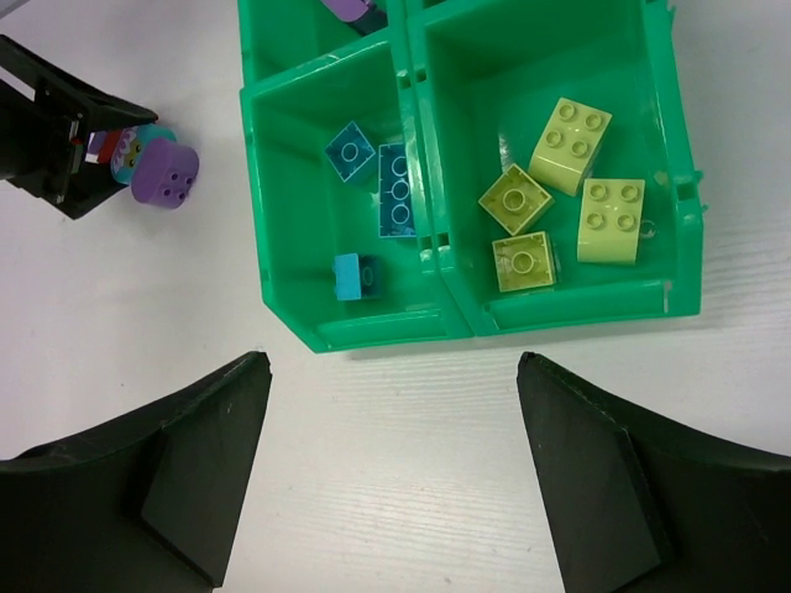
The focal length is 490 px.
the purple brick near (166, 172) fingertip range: 36.1 centimeters
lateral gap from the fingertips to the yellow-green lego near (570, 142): 10.2 centimeters to the right
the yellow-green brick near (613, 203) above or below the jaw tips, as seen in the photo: above
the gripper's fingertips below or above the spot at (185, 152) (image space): below
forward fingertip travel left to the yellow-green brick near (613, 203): 13.2 centimeters
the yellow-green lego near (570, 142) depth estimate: 27.9 centimeters
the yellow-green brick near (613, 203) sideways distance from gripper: 12.2 centimeters to the right
